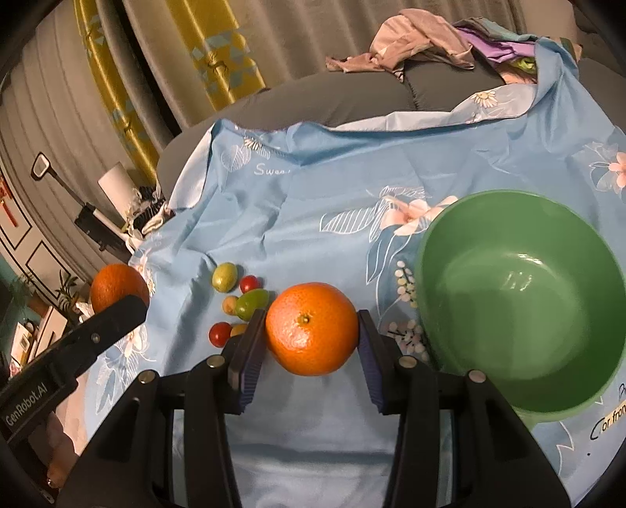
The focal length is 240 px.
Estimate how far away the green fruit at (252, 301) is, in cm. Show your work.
True size ≈ 4.5 cm
Edges: (236, 315), (266, 290)
Size in the image = √((266 - 236)² + (315 - 290)²) = 39 px
Distance from the camera = focal length · true size / size in the image = 240 · 4.5 / 39 = 27.7 cm
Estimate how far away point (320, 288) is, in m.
0.109
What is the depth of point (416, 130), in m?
0.445
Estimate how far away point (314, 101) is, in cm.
48.1
